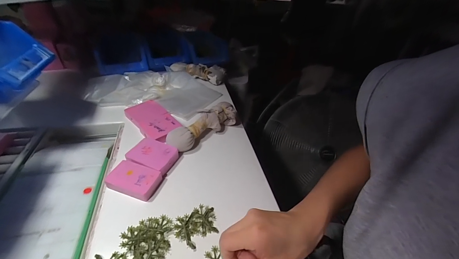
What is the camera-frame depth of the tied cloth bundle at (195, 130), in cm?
41.3
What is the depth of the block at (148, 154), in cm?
35.7
